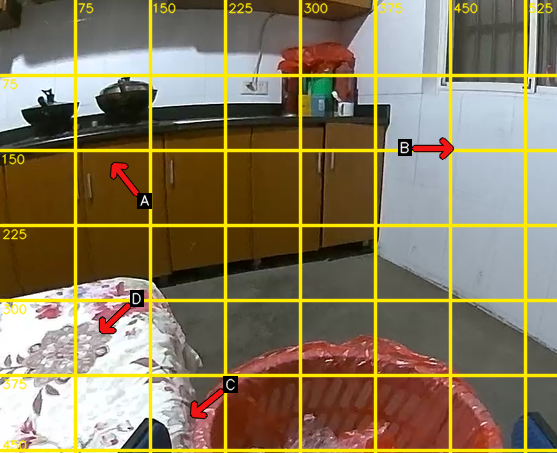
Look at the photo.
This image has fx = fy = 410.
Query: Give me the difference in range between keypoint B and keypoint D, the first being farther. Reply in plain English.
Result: Approximately 4.0ft.
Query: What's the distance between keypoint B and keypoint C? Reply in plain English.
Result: Around 5.6ft.
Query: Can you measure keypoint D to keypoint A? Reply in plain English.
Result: Just about 4.5ft.
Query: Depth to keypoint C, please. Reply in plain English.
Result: 1.3ft.
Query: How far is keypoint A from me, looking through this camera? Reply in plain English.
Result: I'd estimate 5.7ft.
